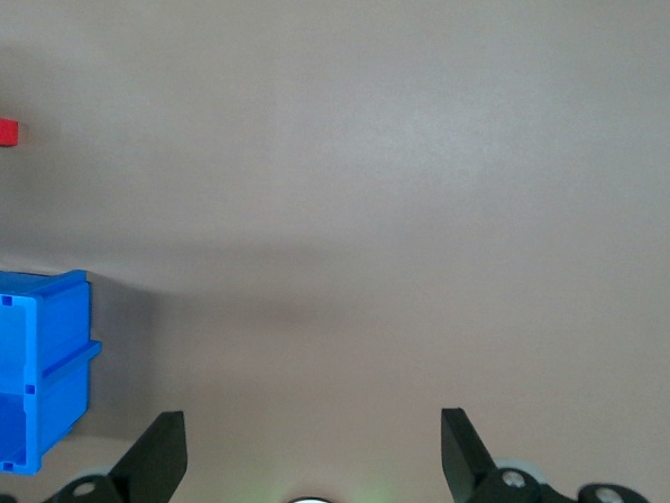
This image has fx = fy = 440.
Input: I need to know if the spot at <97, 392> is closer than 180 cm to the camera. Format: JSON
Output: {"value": true}
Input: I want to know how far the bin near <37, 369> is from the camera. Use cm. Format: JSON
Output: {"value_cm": 55.0}
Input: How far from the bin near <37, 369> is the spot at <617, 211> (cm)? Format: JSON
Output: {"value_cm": 82.4}
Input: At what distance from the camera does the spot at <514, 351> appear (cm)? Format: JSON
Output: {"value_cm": 67.3}
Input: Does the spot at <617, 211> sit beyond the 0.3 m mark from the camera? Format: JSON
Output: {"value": true}
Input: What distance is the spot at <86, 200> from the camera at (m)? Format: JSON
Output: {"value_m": 0.669}
